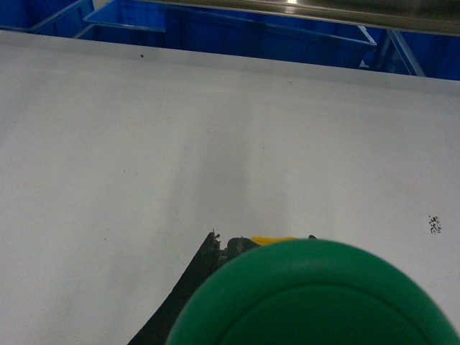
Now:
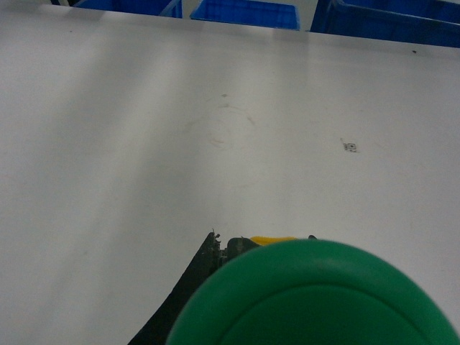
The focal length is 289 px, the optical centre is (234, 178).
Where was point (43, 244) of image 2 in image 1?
out of view
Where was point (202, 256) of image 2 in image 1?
on the gripper
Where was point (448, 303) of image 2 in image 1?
[127, 331]
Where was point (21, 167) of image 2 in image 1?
out of view
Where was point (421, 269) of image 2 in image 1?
[120, 291]
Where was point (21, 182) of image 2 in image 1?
out of view
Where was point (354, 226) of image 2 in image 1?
[68, 241]
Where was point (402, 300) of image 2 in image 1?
on the gripper
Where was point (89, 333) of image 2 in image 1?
out of view
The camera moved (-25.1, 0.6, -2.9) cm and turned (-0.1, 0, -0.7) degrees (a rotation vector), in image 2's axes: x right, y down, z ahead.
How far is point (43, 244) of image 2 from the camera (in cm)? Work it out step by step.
Match in image 1: out of view, so can't triangulate
Depth by eye ≈ 23.6 cm
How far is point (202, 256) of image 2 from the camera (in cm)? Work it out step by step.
Match in image 1: it moves with the camera, so can't triangulate
Depth by eye ≈ 8.7 cm
